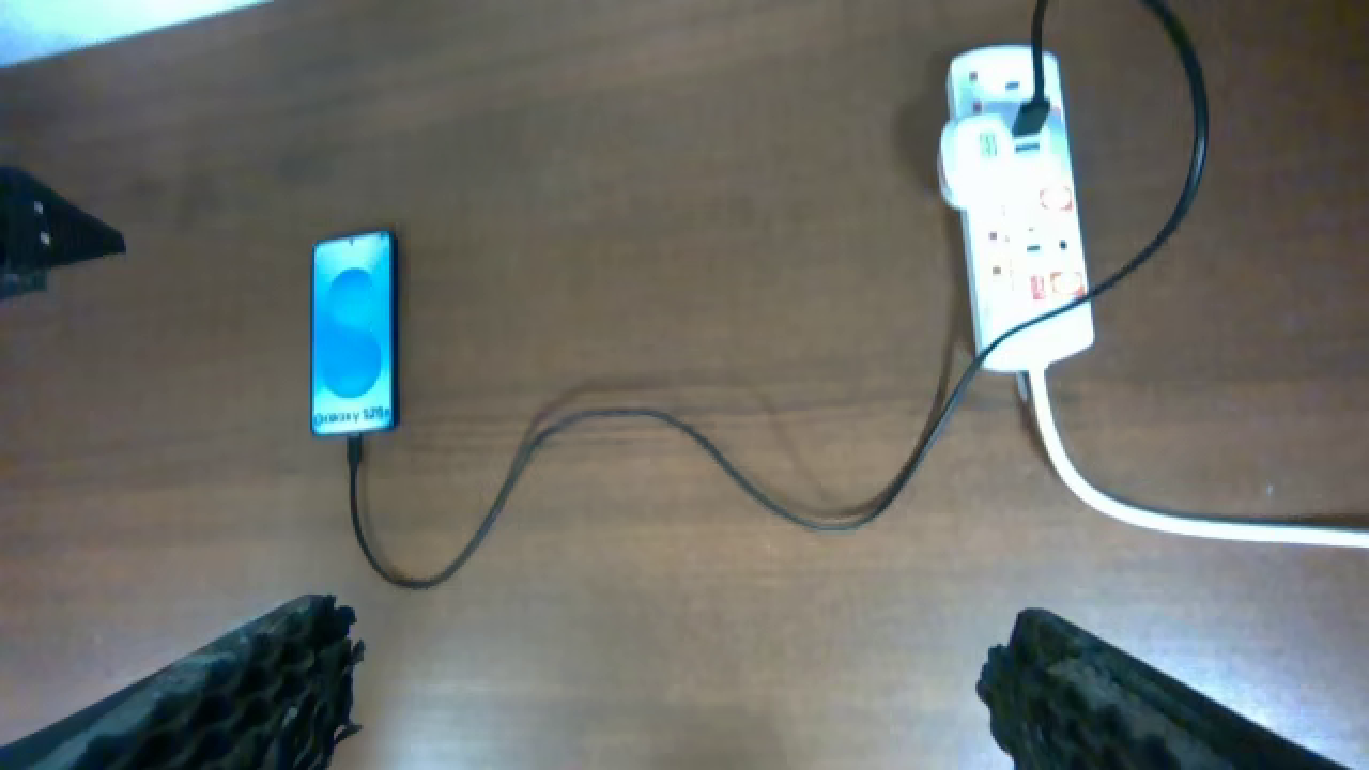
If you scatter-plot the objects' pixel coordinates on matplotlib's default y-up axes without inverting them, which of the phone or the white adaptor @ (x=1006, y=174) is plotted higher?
the phone
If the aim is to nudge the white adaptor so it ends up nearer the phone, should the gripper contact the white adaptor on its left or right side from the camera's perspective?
right
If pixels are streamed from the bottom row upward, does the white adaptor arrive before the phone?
no
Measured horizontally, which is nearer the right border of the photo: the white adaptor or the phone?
the white adaptor
